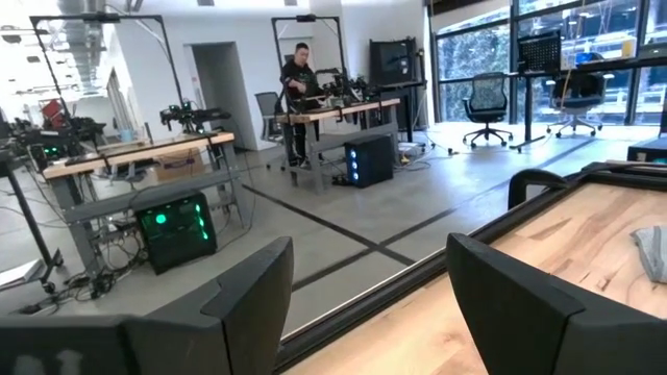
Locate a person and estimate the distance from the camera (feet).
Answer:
(300, 92), 12ft
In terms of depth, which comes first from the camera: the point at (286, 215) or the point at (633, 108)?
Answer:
the point at (286, 215)
